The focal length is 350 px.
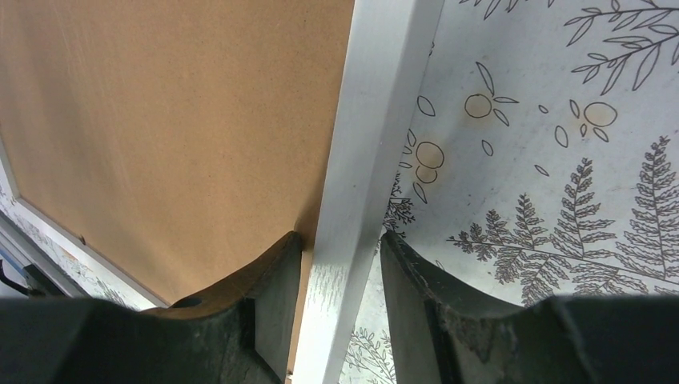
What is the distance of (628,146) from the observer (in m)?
0.099

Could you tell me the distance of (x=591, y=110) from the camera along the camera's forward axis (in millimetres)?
100

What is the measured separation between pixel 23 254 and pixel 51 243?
0.120m

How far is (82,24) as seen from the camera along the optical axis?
204 millimetres

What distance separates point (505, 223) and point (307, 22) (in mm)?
103

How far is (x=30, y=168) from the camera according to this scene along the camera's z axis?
1.071 ft

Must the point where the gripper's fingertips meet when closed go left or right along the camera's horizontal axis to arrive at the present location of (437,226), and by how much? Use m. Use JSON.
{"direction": "right", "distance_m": 0.039}

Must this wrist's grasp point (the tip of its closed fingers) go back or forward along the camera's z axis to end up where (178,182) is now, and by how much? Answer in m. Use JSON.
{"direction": "forward", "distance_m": 0.052}

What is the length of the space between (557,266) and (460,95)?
0.225ft

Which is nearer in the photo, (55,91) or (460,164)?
(460,164)

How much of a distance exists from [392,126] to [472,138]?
2.8 centimetres

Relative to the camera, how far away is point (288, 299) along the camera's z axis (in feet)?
0.390

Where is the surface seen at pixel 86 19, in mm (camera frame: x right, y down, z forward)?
(-149, -103, 199)

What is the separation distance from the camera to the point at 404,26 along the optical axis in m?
0.108

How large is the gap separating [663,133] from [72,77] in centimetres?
30.7

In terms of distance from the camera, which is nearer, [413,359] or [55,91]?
[413,359]

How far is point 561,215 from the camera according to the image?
0.375ft

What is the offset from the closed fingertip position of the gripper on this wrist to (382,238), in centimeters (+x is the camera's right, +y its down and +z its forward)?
(1.8, 0.0, 0.1)

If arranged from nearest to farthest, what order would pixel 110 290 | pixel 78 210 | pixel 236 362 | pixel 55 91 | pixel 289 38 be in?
pixel 236 362
pixel 289 38
pixel 55 91
pixel 78 210
pixel 110 290

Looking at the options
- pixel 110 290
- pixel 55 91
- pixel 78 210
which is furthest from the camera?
pixel 110 290

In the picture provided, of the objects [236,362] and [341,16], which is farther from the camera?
[341,16]

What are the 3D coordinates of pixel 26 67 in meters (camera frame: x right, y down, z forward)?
(-0.239, -0.097, 0.259)

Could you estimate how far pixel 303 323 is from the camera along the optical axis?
0.179 meters

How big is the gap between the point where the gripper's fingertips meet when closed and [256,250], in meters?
0.057

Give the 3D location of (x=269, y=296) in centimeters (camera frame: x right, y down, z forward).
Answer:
(-1.8, 2.5, 8.7)

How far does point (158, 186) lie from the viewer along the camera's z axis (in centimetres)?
21.4

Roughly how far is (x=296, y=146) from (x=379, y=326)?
0.324ft
